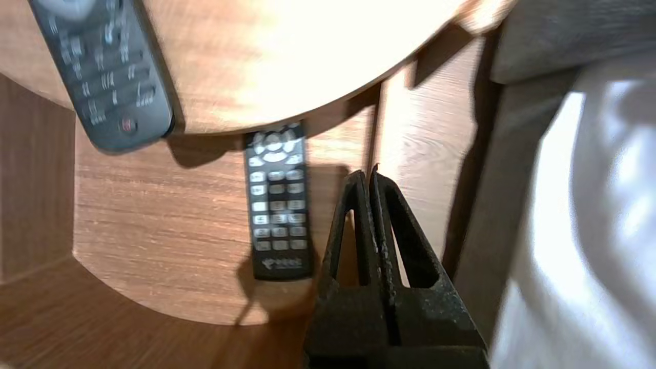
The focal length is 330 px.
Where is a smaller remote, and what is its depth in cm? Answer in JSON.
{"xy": [277, 205], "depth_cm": 27.8}
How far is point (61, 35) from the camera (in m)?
0.16
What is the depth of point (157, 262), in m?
0.29
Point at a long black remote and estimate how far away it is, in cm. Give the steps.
Location: (103, 72)
Edge pixels: (63, 82), (158, 44)
Size in pixels = √((158 − 63)² + (82 − 44)²) = 102 px
True size ≈ 4.9 cm
Distance from the camera = focal length × true size ÷ size in pixels = 330 × 4.9 ÷ 102 = 15.9 cm
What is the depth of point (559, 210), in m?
0.43
